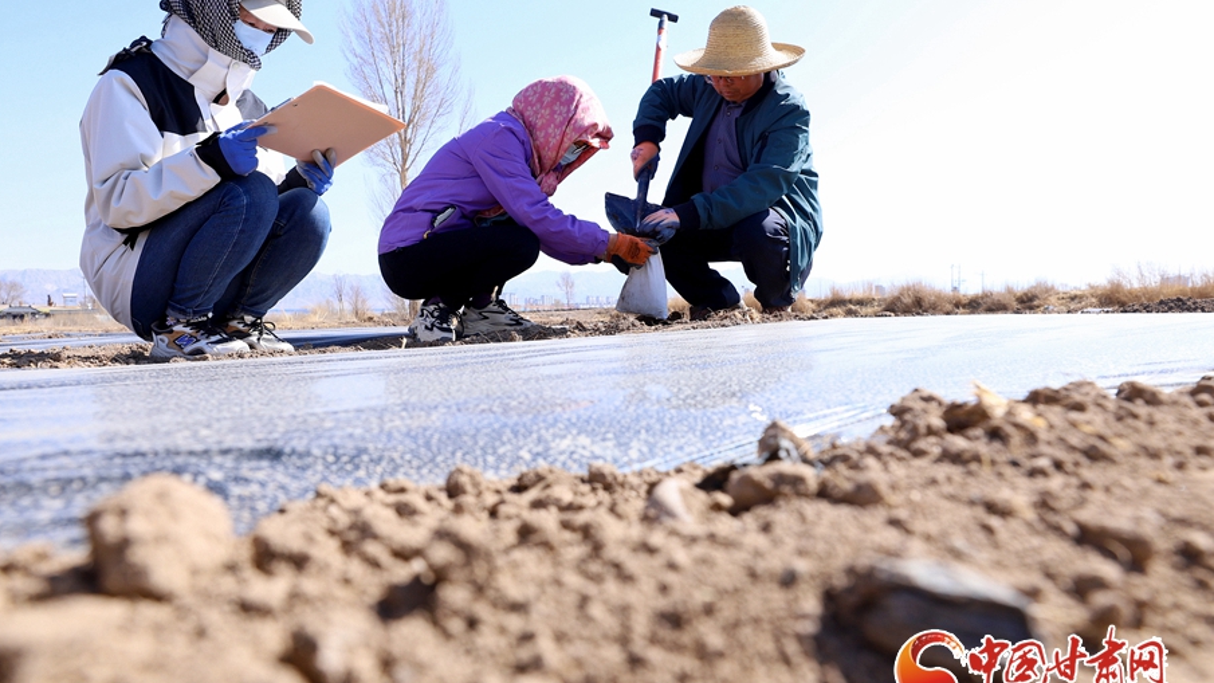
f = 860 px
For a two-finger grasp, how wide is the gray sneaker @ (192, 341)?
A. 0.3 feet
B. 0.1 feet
A. 0.3 feet
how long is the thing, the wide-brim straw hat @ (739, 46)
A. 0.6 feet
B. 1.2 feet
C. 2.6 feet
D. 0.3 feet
B. 1.2 feet
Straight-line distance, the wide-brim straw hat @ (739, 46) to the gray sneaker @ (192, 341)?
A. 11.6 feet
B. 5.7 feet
B. 5.7 feet
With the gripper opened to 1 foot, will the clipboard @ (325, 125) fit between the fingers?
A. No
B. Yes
B. Yes
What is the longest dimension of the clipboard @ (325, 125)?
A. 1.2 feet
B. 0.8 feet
A. 1.2 feet
